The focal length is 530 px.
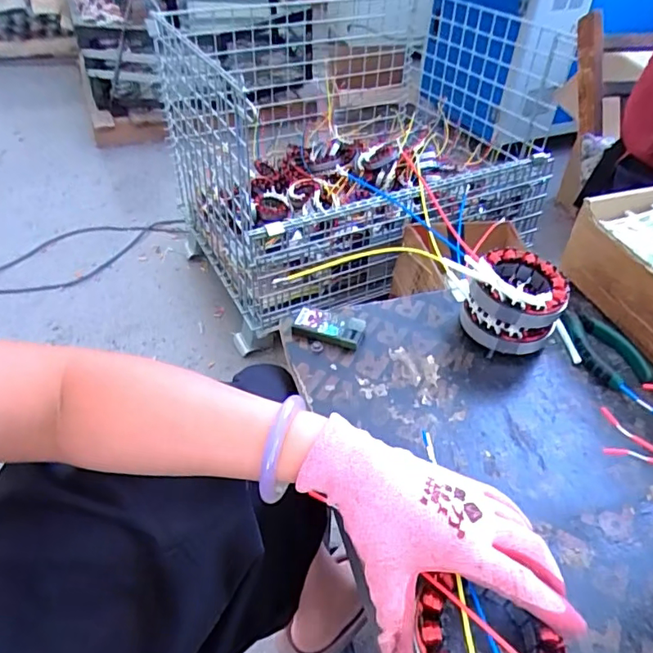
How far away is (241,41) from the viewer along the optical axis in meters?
1.69

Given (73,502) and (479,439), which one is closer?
(73,502)

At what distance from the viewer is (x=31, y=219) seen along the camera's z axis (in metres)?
1.75

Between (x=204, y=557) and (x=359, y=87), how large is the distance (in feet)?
5.47

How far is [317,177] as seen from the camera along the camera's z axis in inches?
55.63

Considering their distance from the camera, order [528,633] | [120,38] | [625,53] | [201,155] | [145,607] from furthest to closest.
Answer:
[120,38]
[201,155]
[625,53]
[145,607]
[528,633]

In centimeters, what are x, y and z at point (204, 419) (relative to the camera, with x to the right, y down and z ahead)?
(-7.8, 5.9, 33.8)

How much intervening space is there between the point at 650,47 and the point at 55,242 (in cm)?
164.4

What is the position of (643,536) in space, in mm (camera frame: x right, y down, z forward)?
(230, 152, 386)

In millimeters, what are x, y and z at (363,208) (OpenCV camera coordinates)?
(78, -248, 1115)

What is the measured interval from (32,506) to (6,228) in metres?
1.70

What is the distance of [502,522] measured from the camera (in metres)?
0.32

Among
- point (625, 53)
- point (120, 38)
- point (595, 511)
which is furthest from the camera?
point (120, 38)

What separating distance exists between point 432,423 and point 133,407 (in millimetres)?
242

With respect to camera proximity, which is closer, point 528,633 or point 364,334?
point 528,633

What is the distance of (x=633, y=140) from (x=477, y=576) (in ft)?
2.99

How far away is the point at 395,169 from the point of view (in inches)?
52.62

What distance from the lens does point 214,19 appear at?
193.2 cm

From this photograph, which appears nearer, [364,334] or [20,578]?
[20,578]

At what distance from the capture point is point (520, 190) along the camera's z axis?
127.0 centimetres

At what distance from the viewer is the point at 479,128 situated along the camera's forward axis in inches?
58.49

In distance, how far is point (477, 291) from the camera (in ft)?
1.63

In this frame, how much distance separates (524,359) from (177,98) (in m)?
1.16
